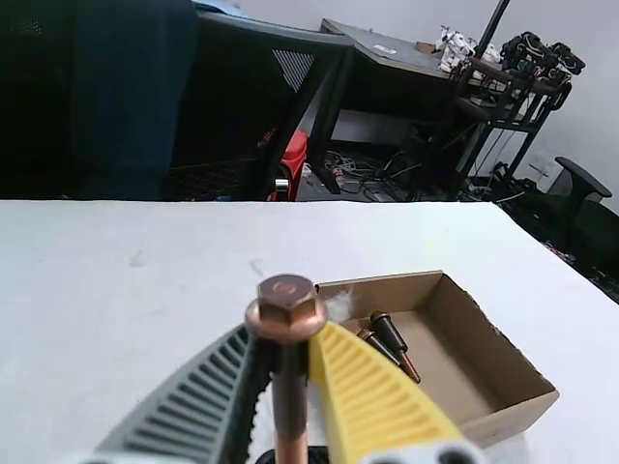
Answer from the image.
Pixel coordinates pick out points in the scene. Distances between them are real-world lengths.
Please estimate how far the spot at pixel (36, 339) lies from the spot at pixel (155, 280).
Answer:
Approximately 10.7 cm.
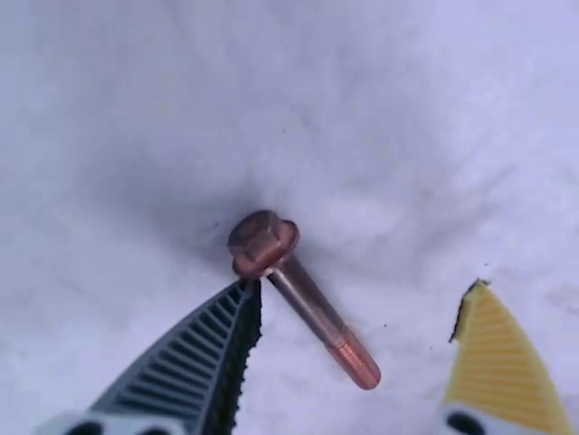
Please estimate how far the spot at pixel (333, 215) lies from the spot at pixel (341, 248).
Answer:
Approximately 1.3 cm.
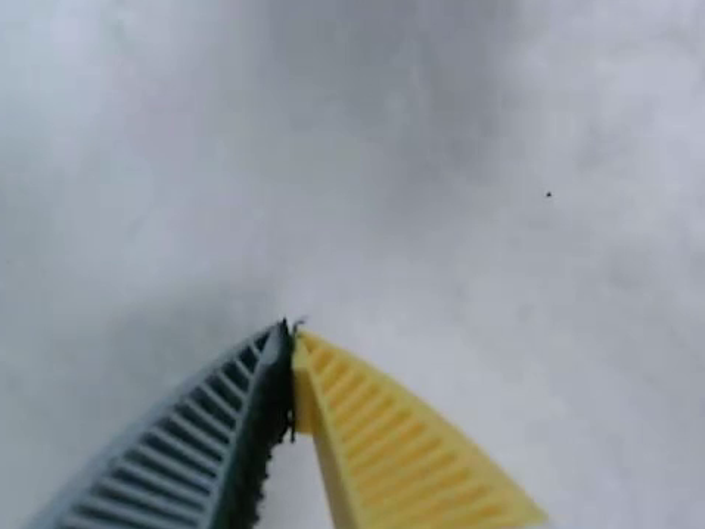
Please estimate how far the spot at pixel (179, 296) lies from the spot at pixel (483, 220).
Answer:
Approximately 7.6 cm.
